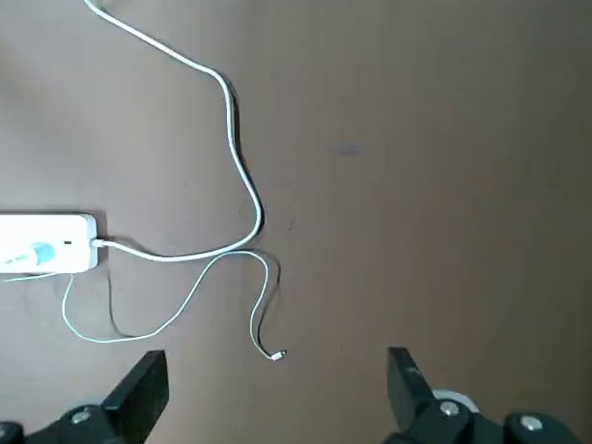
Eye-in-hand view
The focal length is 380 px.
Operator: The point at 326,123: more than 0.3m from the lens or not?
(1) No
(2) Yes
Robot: 2
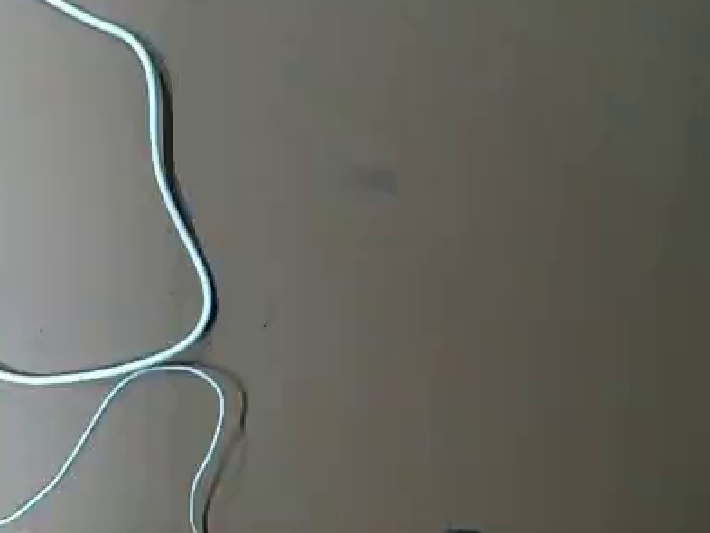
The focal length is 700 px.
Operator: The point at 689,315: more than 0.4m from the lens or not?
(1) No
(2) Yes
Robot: 2
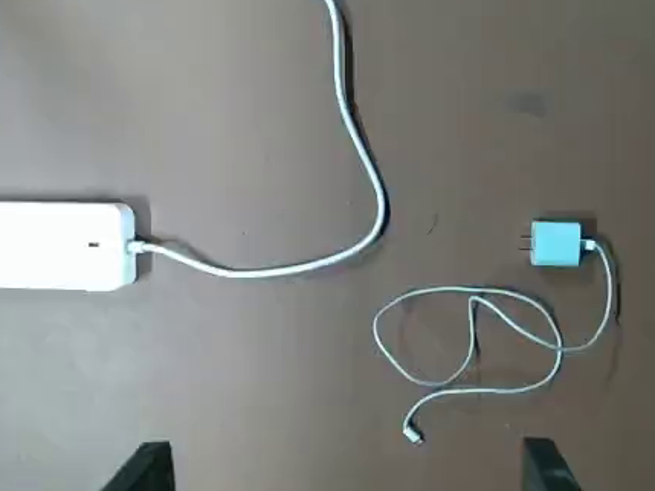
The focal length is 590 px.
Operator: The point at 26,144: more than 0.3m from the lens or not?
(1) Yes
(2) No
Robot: 1
